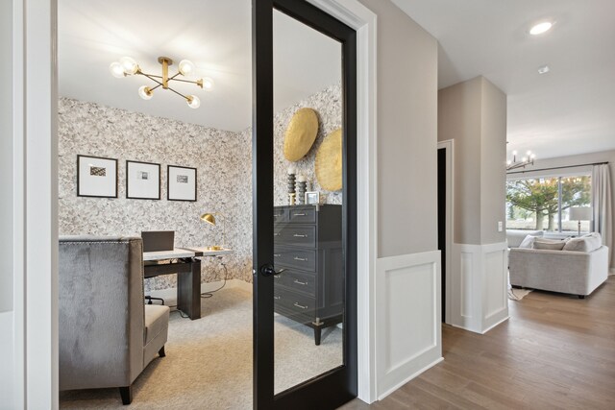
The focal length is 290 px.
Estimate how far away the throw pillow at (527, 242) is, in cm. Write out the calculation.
Endpoints: (530, 234), (526, 248)
Actual size ≈ 27.2 cm
Size in pixels = √((530 - 526)² + (248 - 234)²) = 15 px
Distance = focal length × actual size / size in pixels = 290 × 27.2 / 15 = 525.9 cm
